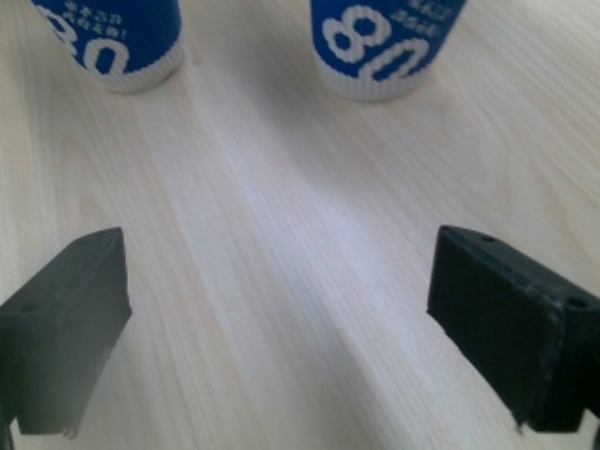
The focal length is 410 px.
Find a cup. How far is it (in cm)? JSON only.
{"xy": [377, 36], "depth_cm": 16.3}
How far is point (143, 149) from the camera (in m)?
0.20
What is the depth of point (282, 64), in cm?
21.9
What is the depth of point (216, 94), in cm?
21.5
